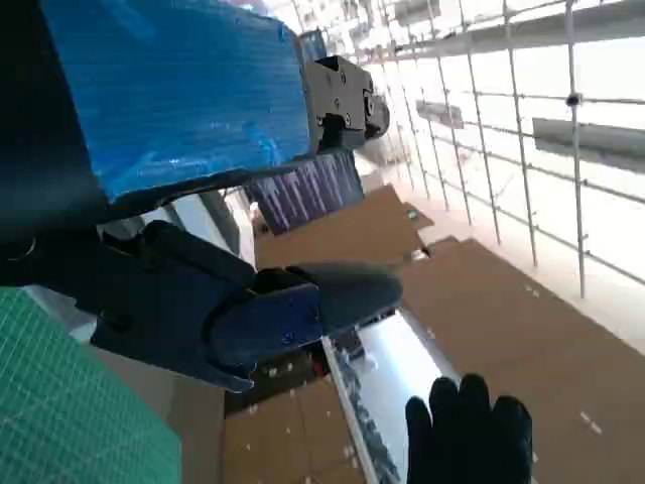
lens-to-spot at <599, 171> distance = 8.8 feet.
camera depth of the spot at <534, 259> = 11.4 feet.
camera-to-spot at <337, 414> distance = 7.9 feet.
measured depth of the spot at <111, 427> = 1.4 feet.
